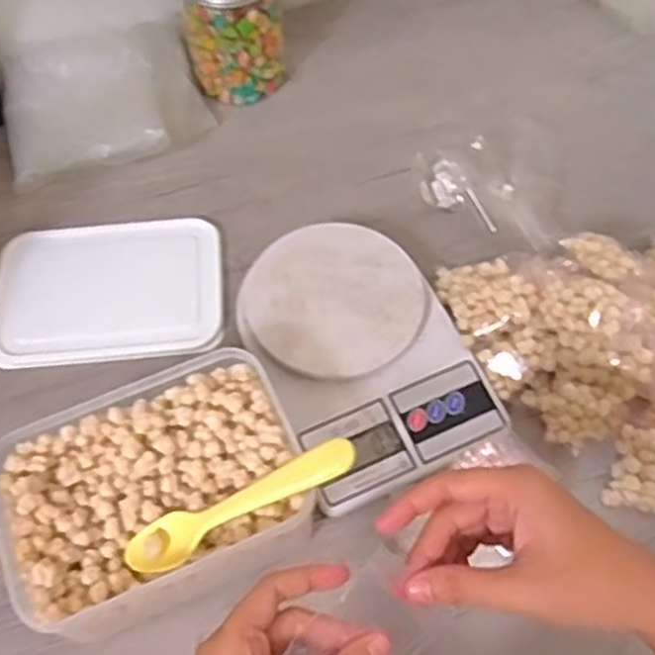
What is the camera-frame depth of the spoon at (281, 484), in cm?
46.8
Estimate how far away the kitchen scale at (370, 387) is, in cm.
58.5
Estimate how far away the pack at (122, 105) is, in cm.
71.7
